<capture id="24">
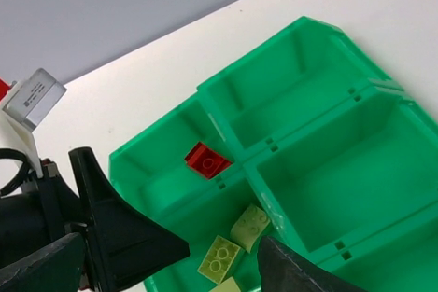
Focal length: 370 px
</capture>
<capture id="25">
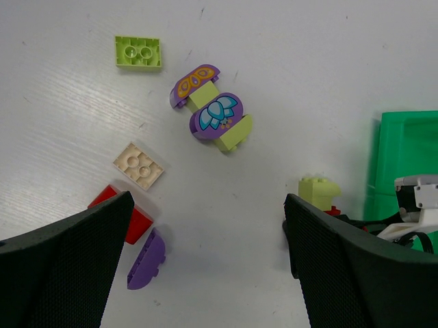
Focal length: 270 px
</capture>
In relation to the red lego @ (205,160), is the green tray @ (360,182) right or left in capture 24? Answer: right
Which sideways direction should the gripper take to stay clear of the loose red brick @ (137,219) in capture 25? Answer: right
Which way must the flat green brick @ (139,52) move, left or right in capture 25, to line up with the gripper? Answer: right
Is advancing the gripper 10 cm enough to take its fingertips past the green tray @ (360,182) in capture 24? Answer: no
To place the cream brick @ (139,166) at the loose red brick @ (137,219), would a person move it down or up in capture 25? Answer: down
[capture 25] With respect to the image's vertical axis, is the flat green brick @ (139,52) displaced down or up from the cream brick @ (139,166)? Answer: up
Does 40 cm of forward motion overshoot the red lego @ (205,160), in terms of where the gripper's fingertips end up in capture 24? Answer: yes
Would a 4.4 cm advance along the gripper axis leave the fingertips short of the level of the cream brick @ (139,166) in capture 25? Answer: yes
